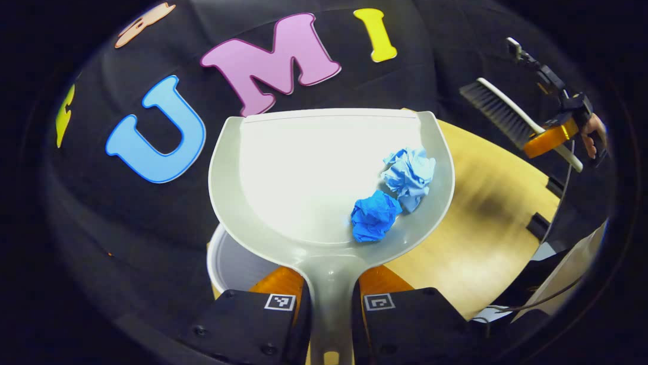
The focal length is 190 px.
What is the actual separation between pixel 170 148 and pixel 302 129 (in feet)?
1.418

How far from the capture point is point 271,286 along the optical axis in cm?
9.0

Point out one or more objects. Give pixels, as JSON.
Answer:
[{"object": "white garbage bin", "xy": [231, 261]}, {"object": "broom", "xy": [511, 119]}, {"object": "light blue paper ball", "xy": [410, 172]}, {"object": "dark blue paper ball", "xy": [374, 217]}, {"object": "grey dustpan", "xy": [306, 169]}]

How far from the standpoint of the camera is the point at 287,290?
0.284 feet

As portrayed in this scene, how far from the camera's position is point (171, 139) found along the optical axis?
0.339 meters

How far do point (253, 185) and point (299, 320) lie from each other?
0.108 m

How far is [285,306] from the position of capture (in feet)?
0.208

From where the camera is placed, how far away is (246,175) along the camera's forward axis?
0.137 meters

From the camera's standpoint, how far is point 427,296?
0.061m

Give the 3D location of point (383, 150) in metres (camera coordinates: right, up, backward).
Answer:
(0.046, 0.028, -0.137)

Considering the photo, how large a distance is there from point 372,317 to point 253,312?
48mm

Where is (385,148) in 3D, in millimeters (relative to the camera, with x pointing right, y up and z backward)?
(48, 30, -137)

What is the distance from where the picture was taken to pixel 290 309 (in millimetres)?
62

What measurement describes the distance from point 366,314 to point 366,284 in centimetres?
3.5

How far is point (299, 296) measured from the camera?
8.1 centimetres
